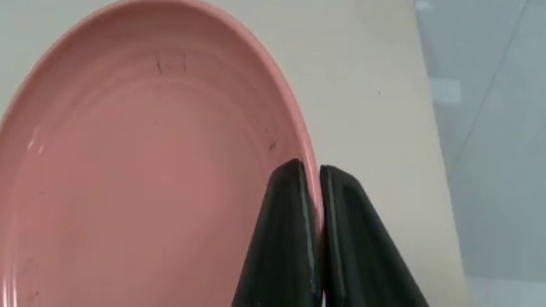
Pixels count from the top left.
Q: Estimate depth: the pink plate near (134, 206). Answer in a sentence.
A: The camera depth at the pink plate near (134, 206) is 16.5 cm.
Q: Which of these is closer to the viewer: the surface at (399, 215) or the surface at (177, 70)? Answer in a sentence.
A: Comparing the surface at (399, 215) with the surface at (177, 70), the nearer to the camera is the surface at (177, 70).
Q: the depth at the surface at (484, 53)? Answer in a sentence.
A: The image puts the surface at (484, 53) at a depth of 74.7 cm.
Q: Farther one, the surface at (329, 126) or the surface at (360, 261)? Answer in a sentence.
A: Between the surface at (360, 261) and the surface at (329, 126), the one that lies farther from the camera is the surface at (329, 126).
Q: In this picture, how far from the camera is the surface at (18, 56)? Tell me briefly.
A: The surface at (18, 56) sits 64.9 cm from the camera.
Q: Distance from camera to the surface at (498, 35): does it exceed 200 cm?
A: No
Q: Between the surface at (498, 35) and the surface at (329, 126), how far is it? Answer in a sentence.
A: The distance of the surface at (329, 126) from the surface at (498, 35) is about 36.9 cm.
